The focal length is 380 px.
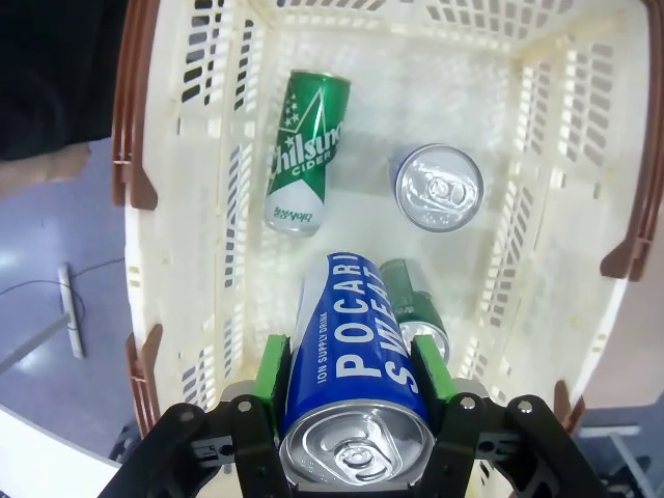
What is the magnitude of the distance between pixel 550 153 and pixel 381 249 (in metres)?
0.18

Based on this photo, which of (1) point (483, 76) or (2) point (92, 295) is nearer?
(1) point (483, 76)

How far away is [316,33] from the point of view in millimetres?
299

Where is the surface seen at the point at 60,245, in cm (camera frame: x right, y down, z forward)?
(-121.3, -4.5, 138.9)

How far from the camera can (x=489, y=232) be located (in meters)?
0.34

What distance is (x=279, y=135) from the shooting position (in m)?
0.29

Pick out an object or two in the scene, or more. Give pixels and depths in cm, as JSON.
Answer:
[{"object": "blue-and-white can", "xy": [355, 363], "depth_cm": 11.6}, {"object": "cream Shopping basket", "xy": [237, 208], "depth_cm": 31.1}, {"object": "green can", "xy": [306, 149], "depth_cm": 28.5}]

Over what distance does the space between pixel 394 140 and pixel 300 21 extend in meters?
0.14

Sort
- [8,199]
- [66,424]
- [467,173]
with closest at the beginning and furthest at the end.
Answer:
[467,173], [8,199], [66,424]

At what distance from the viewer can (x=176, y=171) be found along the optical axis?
19.2cm

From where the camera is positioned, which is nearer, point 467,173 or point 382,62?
point 467,173

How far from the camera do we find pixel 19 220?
137.9 centimetres

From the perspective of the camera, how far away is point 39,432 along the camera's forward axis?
0.54m

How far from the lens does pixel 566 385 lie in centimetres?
17.3

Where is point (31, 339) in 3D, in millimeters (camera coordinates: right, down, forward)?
(-1321, 372, 1258)

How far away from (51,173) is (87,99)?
0.12 meters

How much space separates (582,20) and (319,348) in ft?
0.79

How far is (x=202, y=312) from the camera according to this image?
0.26 m
